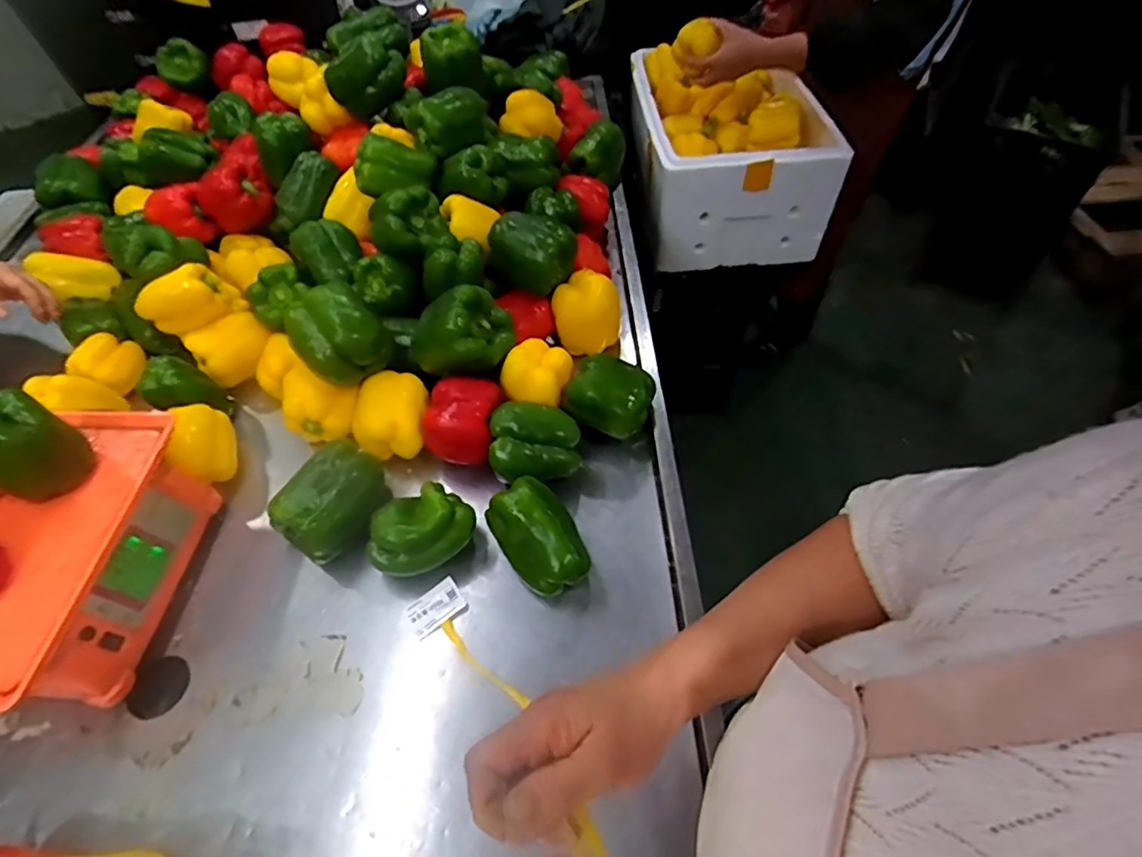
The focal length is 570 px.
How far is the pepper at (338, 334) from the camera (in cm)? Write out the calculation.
Edges: (299, 294), (377, 372)
True span ≈ 13.1 cm
Apparent span = √((377 − 299)² + (372 − 294)²) = 110 px
Depth = focal length × true span ÷ apparent span = 570 × 13.1 ÷ 110 = 67.9 cm
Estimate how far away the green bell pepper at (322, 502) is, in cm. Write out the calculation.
Edges: (374, 457), (292, 544)
True span ≈ 13.4 cm
Apparent span = √((374 − 292)² + (544 − 457)²) = 120 px
Depth = focal length × true span ÷ apparent span = 570 × 13.4 ÷ 120 = 63.6 cm
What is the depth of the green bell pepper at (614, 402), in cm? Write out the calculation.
Edges: (568, 382), (648, 416)
True span ≈ 10.6 cm
Apparent span = √((648 − 568)² + (416 − 382)²) = 87 px
Depth = focal length × true span ÷ apparent span = 570 × 10.6 ÷ 87 = 69.4 cm
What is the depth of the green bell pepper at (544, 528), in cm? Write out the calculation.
Edges: (513, 482), (575, 585)
True span ≈ 12.9 cm
Apparent span = √((575 − 513)² + (585 − 482)²) = 120 px
Depth = focal length × true span ÷ apparent span = 570 × 12.9 ÷ 120 = 61.3 cm
